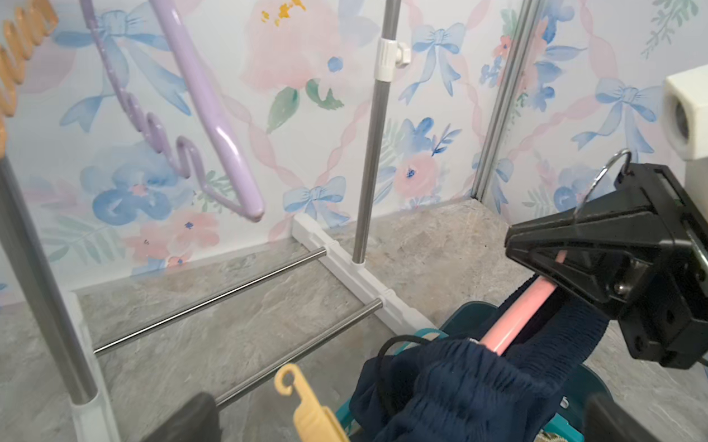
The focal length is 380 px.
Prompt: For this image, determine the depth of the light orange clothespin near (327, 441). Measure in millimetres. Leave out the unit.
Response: 172

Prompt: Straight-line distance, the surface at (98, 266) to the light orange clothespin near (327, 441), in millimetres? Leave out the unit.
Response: 645

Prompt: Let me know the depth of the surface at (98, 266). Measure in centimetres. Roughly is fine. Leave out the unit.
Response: 68

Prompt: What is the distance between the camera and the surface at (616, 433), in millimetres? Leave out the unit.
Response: 73

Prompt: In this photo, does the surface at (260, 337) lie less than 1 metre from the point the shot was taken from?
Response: yes

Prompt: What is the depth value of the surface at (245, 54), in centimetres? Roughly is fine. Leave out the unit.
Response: 62

